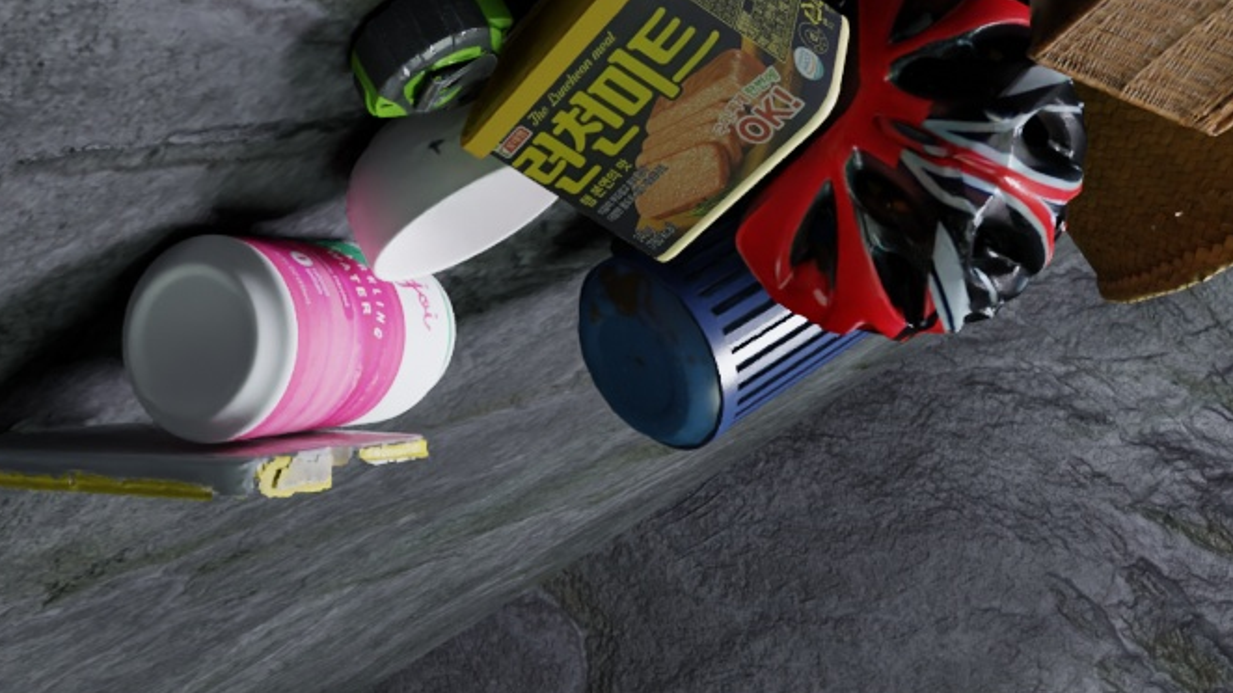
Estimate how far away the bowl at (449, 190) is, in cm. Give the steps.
Edge pixels: (373, 271), (525, 176)
Real span ≈ 8.0 cm
Apparent span = √((525 − 373)² + (271 − 176)²) = 179 px
Focal length ≈ 1710 px
Distance = focal length × real span / apparent span = 1710 × 8.0 / 179 = 76.4 cm
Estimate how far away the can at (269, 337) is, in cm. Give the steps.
Edge pixels: (122, 337), (456, 337)
Real span ≈ 15.4 cm
Apparent span = 456 − 122 = 334 px
Distance = focal length × real span / apparent span = 1710 × 15.4 / 334 = 78.8 cm
